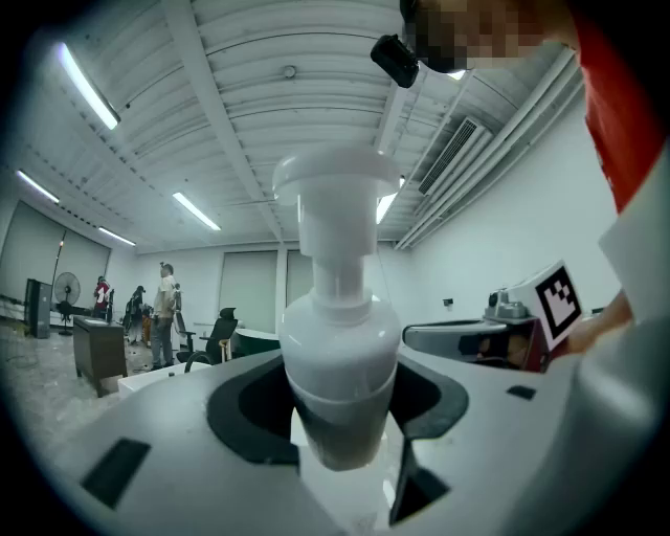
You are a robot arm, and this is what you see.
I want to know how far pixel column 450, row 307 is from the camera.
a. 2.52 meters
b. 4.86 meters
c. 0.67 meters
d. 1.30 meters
a
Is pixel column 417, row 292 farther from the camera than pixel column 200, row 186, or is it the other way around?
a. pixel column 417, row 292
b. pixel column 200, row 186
a
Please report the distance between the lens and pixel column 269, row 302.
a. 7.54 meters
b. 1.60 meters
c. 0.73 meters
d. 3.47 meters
d
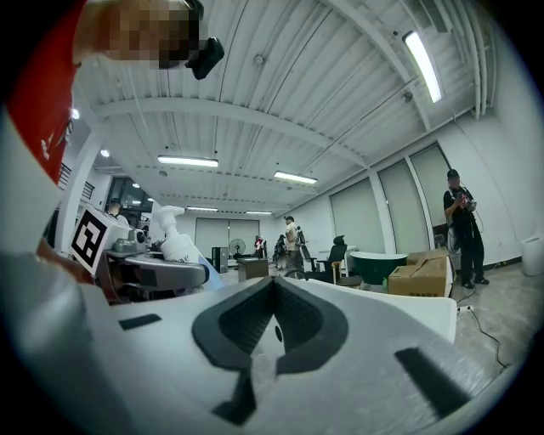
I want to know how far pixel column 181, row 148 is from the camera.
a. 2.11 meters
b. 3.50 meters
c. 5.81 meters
a
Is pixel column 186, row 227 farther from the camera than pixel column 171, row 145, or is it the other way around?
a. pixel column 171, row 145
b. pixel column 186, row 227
b
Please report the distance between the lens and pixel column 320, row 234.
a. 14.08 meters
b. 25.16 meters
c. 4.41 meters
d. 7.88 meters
c
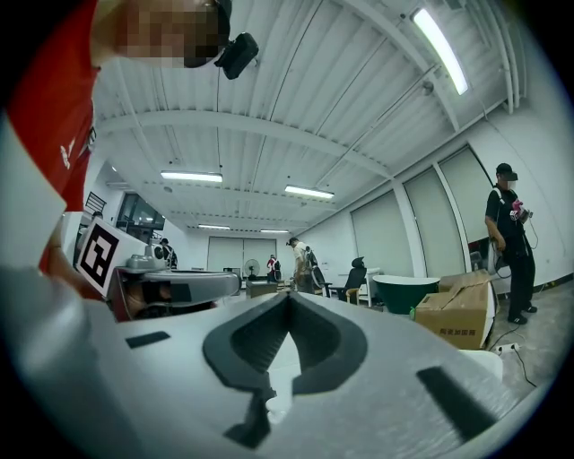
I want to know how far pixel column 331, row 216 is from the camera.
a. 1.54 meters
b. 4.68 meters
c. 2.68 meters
b
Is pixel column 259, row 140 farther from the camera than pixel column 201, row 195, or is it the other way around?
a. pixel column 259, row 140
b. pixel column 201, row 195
b
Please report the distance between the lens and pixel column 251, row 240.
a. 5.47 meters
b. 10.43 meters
a
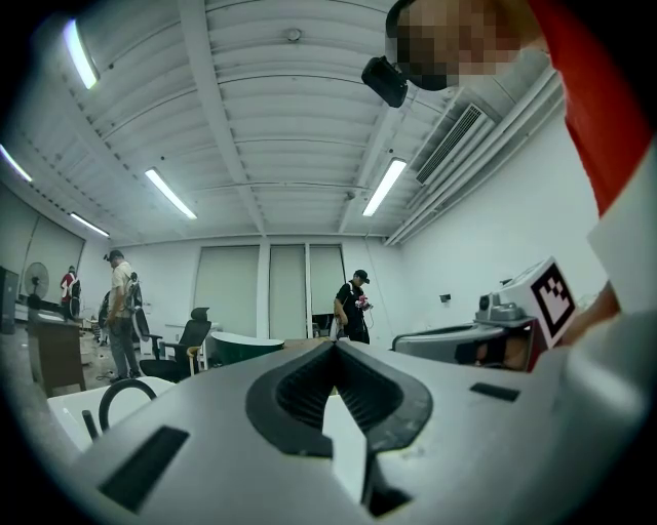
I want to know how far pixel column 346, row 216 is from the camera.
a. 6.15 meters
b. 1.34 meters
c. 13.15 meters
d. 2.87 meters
d
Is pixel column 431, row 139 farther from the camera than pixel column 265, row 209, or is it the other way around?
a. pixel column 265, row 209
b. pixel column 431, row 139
a
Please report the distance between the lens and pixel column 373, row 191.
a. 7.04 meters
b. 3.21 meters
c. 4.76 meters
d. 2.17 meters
d
